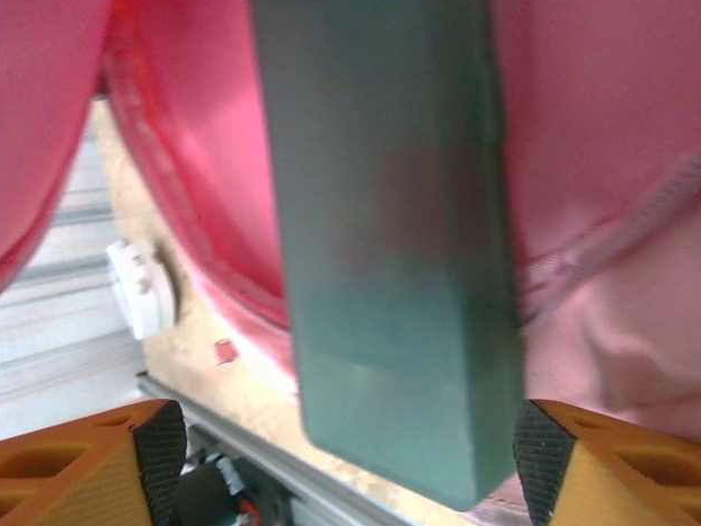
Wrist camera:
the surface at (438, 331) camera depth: 10.5 centimetres
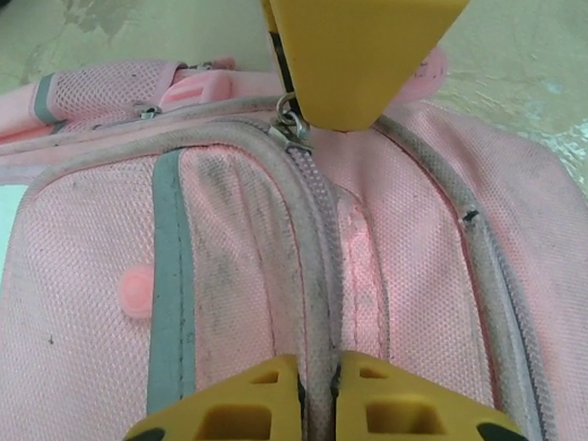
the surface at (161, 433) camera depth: 6.3 centimetres
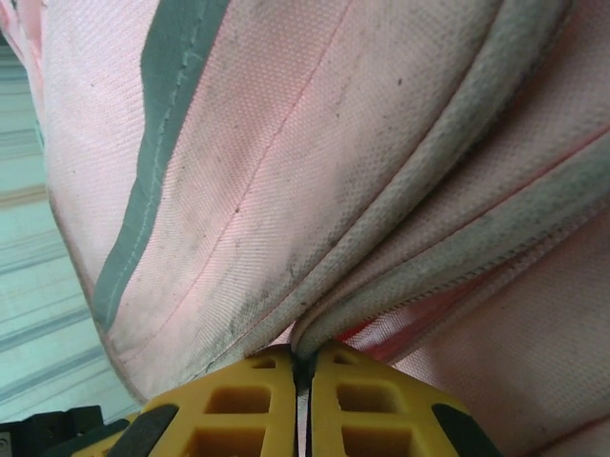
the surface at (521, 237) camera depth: 5.5 centimetres
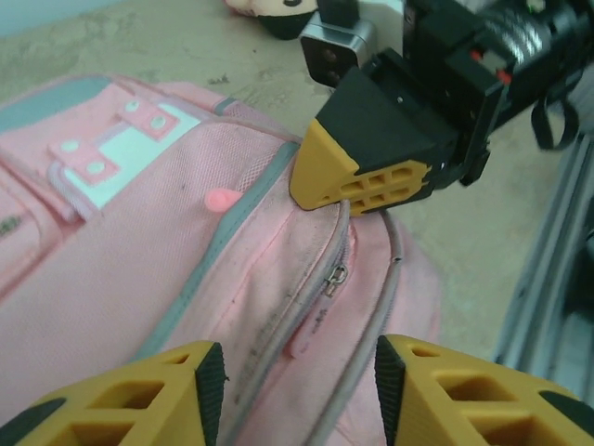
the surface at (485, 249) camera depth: 38.5 centimetres
